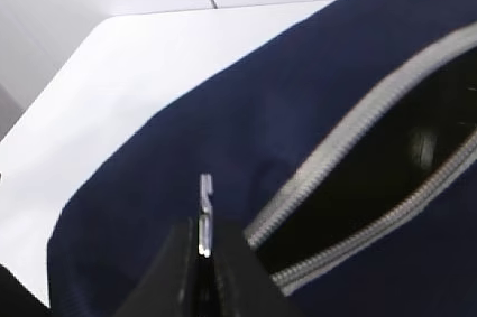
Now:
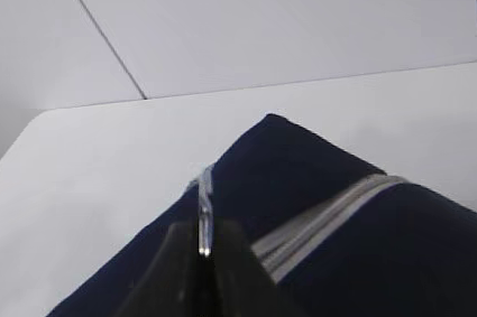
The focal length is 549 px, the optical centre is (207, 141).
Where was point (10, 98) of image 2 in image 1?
[78, 3]
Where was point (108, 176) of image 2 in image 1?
[177, 83]
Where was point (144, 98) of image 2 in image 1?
[214, 7]
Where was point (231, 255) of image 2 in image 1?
on the gripper
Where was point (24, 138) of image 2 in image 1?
[90, 44]
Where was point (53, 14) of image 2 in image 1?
out of view
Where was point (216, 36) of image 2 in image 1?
out of view
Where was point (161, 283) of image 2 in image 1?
on the gripper
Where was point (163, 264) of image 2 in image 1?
on the gripper
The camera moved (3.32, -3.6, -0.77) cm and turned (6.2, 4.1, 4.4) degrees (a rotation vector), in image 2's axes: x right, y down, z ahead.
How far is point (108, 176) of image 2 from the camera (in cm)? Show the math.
Same point in image 1: (177, 83)
Lens distortion: small
Corrected for the turn = (177, 83) rotated by (-6.2, -4.1, -4.4) degrees = (136, 146)
Shift in y = 146 - 176 = -30 px
Pixels from centre = 146 - 141 = 5 px
Depth = (focal length * move down - pixels from centre * move ahead) / shift = (549 * (-3.6) - 5 * (-0.77)) / (-30) = (-1976.4 - (-3.85)) / (-30) = -1972.55 / (-30) = 65.8 cm
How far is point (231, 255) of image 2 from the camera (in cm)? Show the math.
Same point in image 1: it moves with the camera, so can't triangulate
Depth by eye ~ 9.9 cm
